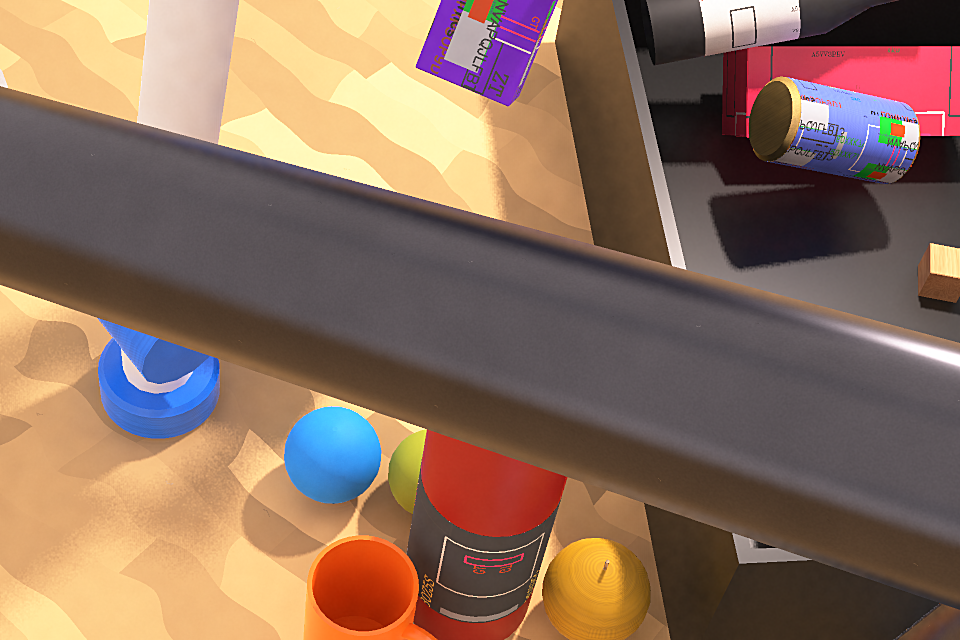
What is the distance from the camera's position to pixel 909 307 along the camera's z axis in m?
1.336

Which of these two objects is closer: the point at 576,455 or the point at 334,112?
the point at 576,455

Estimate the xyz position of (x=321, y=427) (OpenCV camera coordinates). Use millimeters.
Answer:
(-107, 72, 1134)

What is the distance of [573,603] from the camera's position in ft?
3.575

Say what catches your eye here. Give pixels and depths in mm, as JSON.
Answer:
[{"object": "ball", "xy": [332, 455], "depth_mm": 1127}]

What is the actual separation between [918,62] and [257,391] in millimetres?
600

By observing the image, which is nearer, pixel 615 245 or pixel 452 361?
pixel 452 361

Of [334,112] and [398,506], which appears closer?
[398,506]

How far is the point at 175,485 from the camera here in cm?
117.0

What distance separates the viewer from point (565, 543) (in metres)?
1.178

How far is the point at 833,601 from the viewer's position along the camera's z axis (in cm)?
104.7

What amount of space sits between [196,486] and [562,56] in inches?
20.08

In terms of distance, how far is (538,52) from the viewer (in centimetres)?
146.1

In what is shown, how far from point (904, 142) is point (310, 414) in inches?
20.28

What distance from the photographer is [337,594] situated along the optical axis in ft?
3.578

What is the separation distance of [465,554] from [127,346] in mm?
273

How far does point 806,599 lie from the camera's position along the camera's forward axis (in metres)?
1.040

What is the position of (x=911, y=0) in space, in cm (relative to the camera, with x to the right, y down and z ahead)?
(37.5, -27.8, 146.6)
